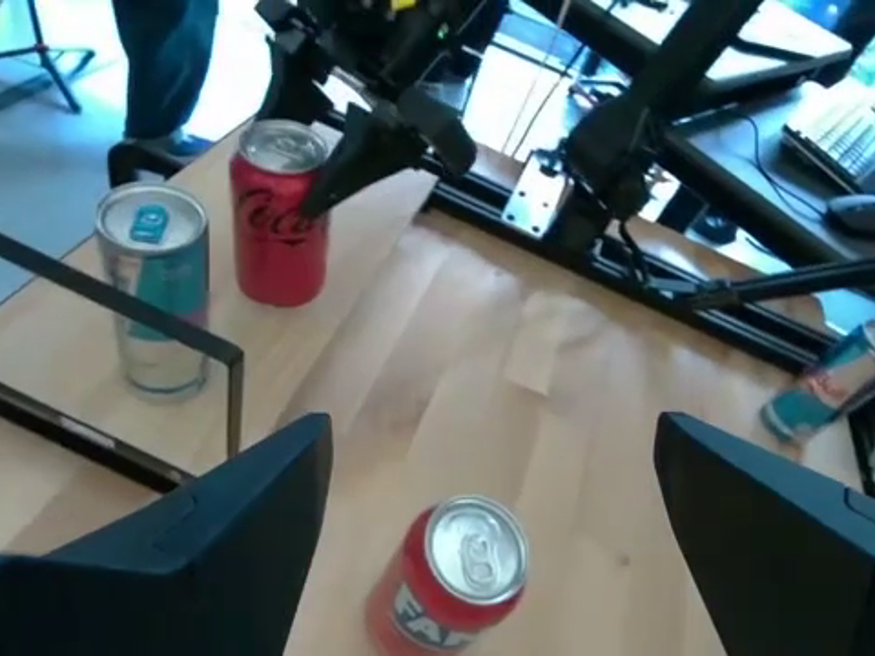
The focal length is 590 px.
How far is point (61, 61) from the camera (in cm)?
204.5
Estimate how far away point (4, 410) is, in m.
0.382
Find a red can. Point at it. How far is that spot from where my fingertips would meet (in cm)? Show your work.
Where the fingertips would meet: pixel (488, 437), depth ≈ 11.0 cm
Red can: pixel (279, 237), depth ≈ 38.7 cm
Ahead = object depth - fingertip depth = 38.7 - 11.0 = 27.7 cm
Right of the fingertips ≈ -11.1 cm
Down from the fingertips ≈ -8.2 cm
Distance = sqrt(ahead^2 + right^2 + down^2) = sqrt(27.7^2 + (-11.1)^2 + (-8.2)^2) = 30.9 cm
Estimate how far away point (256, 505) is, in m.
0.072
